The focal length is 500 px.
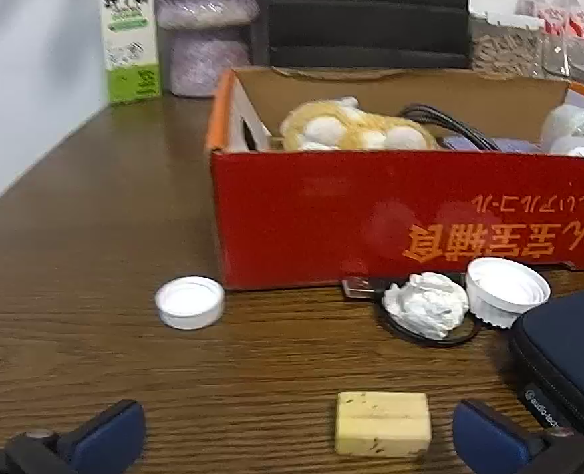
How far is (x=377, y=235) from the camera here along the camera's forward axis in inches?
8.96

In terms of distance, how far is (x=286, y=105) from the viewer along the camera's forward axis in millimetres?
420

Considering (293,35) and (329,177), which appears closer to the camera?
(329,177)

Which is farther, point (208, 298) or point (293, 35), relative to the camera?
point (293, 35)

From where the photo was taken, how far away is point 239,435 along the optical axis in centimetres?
16.6

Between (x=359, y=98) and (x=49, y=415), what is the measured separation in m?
0.350

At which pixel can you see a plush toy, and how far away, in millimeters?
[357, 131], 313 millimeters

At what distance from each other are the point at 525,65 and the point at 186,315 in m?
0.601

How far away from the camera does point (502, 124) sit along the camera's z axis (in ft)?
1.437

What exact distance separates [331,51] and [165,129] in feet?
0.781

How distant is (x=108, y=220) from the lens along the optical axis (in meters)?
0.322

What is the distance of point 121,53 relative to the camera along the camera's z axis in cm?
61.0

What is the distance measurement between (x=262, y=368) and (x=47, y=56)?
2.367 ft

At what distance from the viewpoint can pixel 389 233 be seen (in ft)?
0.746

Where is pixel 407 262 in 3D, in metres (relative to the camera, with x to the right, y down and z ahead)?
(0.056, 0.012, 0.237)

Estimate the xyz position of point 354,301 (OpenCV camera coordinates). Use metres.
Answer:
(0.030, 0.030, 0.234)

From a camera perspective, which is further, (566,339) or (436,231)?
(436,231)

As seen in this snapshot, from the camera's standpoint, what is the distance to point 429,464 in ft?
0.500
